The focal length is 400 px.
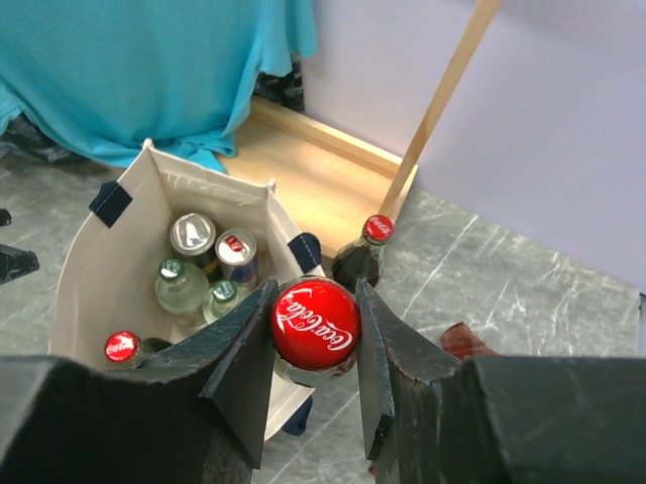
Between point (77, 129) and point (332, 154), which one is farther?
point (332, 154)

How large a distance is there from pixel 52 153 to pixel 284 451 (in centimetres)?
53.7

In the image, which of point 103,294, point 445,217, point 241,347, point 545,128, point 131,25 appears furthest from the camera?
point 445,217

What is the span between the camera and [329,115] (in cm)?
71.5

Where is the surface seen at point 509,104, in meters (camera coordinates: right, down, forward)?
(0.250, -0.190, 0.553)

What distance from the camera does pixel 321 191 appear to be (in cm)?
71.5

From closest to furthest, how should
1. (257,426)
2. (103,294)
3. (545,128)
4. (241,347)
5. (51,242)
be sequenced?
1. (241,347)
2. (257,426)
3. (103,294)
4. (545,128)
5. (51,242)

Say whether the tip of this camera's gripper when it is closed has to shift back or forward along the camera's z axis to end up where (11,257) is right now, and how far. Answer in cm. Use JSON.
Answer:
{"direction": "forward", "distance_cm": 10.5}

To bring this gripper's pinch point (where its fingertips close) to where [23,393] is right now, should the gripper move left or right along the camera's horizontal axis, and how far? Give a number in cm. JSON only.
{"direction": "left", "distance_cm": 2.1}

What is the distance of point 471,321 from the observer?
65.3 cm

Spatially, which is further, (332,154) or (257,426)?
(332,154)

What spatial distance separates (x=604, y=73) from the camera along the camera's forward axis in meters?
0.471

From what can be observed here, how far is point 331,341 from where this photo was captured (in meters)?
0.114

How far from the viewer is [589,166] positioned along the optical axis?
0.575 m

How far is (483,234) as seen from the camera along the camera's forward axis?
73.0 cm

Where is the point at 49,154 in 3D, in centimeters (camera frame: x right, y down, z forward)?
(-41.0, -12.5, 57.3)

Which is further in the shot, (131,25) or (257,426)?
(131,25)

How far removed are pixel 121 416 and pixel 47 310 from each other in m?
0.654

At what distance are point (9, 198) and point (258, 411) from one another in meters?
0.733

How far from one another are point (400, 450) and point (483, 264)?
691 millimetres

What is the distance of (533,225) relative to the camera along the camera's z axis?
2.338 feet

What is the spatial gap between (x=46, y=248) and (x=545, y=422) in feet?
2.415

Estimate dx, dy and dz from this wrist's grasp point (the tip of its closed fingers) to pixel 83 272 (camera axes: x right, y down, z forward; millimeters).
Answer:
(-218, 11, 206)

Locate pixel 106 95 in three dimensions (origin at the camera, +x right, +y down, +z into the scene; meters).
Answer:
(-0.312, -0.201, 0.546)

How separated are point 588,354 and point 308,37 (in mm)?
675

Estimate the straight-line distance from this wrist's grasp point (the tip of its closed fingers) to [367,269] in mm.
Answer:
294

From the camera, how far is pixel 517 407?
31mm
